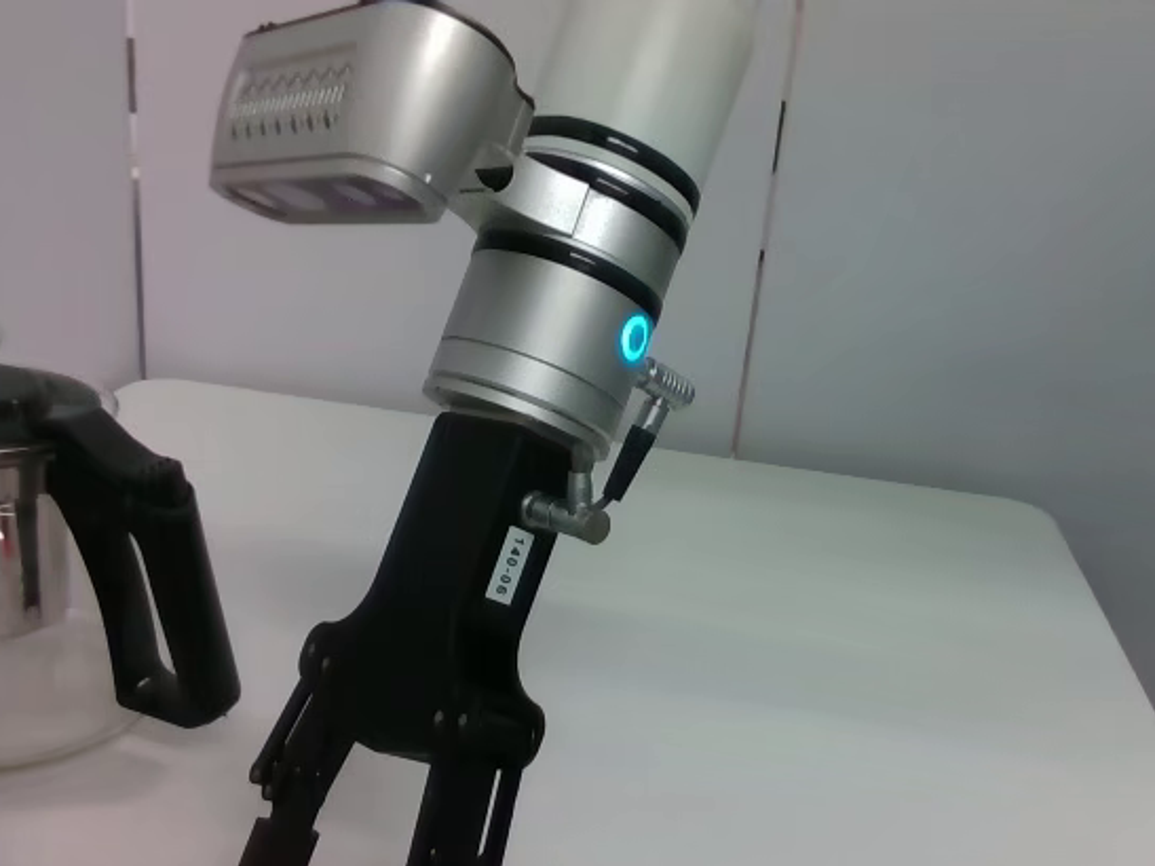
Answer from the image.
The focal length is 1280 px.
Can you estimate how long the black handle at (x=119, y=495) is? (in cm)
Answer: 10.9 cm
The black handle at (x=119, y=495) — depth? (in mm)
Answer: 408 mm
